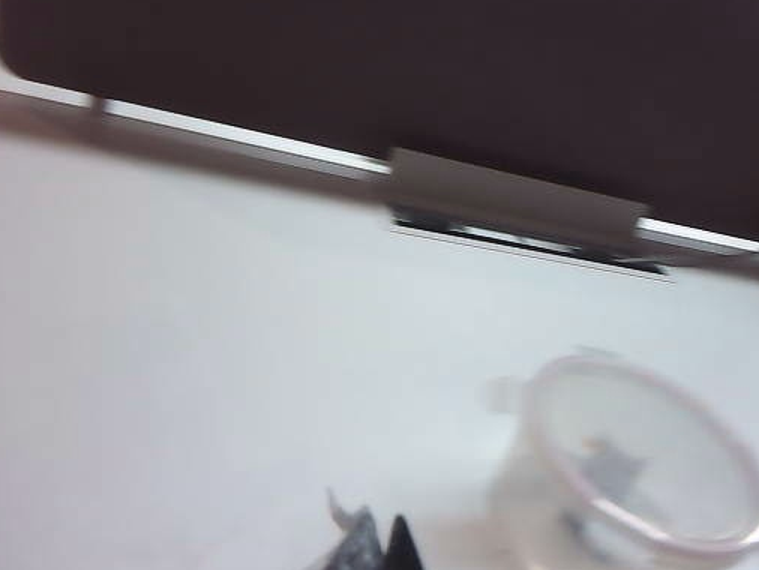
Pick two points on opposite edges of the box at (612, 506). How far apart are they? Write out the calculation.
Real span ≈ 16.7 cm
Endpoints: (517, 561), (735, 435)
Span in pixels = √((735 - 517)² + (561 - 435)²) = 252 px
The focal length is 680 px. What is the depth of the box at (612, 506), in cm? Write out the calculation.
Depth = focal length × real span / span in pixels = 680 × 16.7 / 252 = 45.1 cm
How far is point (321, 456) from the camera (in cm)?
42.4
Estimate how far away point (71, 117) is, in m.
0.704
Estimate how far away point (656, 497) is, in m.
0.488
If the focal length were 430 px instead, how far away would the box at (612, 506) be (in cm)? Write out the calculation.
Depth = focal length × real span / span in pixels = 430 × 16.7 / 252 = 28.5 cm
